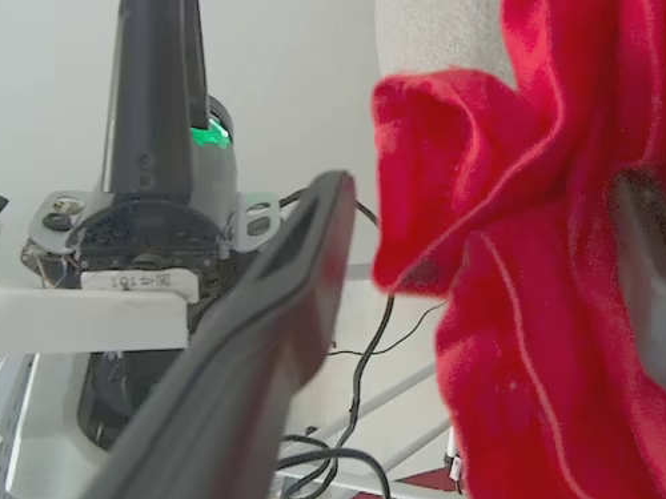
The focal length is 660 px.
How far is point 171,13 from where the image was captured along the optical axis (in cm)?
19.2

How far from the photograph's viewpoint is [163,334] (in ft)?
0.679

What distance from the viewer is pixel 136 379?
0.247 metres

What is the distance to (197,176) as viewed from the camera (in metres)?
0.211

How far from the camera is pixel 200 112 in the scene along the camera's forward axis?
0.212 metres

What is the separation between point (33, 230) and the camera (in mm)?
222
